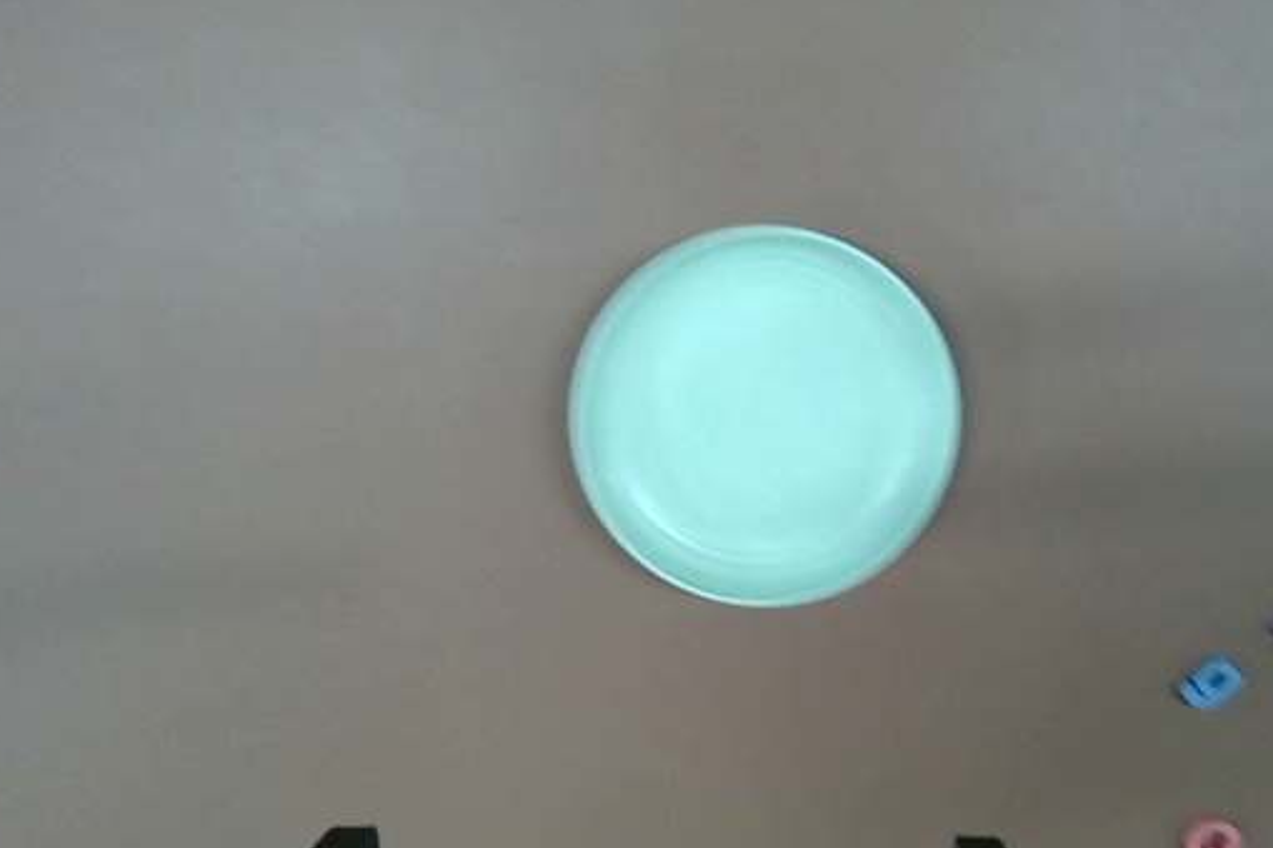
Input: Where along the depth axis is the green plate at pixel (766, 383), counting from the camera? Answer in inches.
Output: 20.4 inches
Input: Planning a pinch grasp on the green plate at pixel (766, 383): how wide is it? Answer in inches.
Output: 7.9 inches
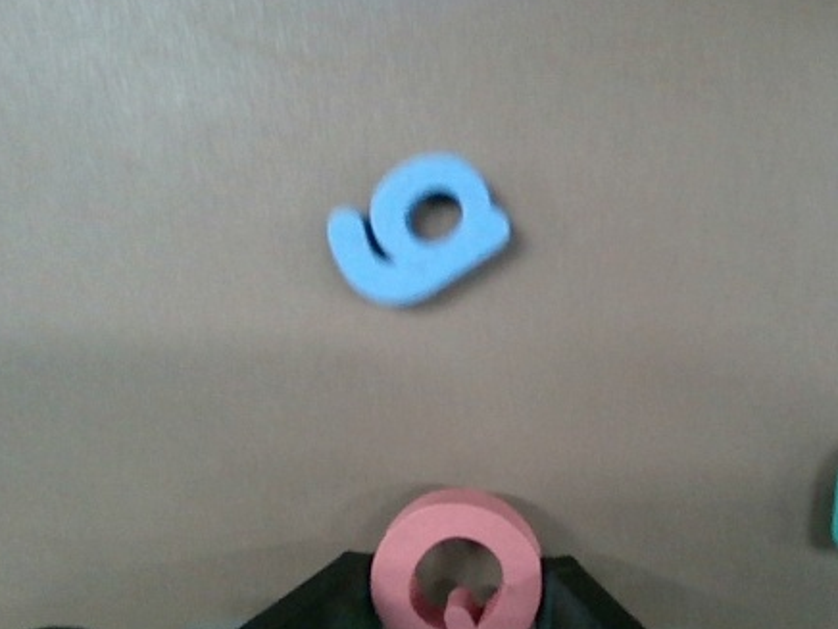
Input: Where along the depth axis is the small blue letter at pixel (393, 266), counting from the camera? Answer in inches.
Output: 5.7 inches
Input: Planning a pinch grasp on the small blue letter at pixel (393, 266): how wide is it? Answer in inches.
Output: 1.3 inches
